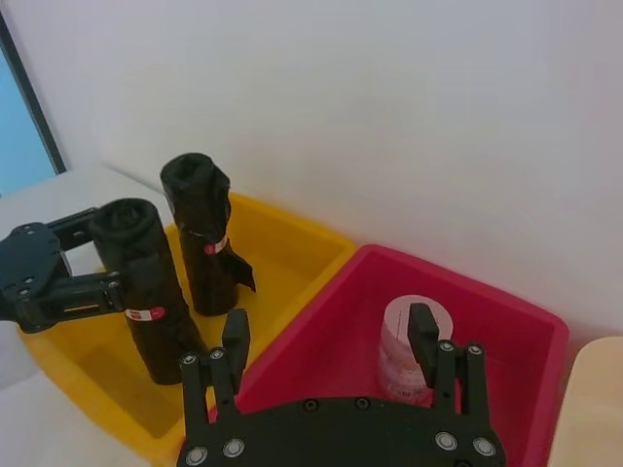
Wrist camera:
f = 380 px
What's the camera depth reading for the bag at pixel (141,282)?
It's about 9.7 inches away.

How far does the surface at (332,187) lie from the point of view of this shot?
15.0 inches or so.

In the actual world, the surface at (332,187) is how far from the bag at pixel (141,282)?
Around 8.0 inches, point to point.

